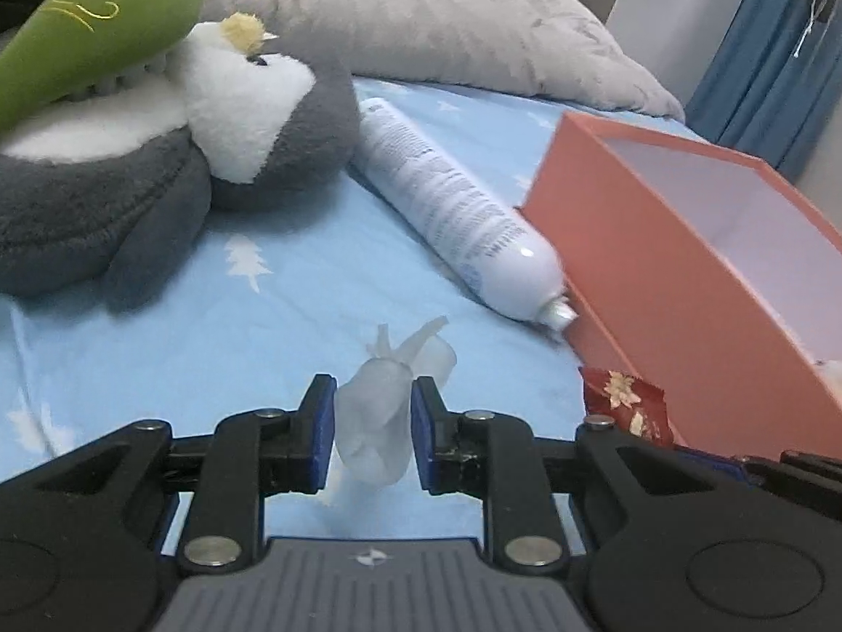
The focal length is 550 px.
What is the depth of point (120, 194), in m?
0.252
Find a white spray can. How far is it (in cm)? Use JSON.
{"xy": [490, 247], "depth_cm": 34.2}
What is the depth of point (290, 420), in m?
0.108
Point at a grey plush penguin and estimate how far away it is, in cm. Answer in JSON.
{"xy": [107, 185], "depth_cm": 24.5}
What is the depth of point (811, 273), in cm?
41.5
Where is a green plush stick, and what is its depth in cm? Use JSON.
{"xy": [119, 14], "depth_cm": 23.6}
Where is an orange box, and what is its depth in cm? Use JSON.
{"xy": [708, 283], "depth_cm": 25.0}
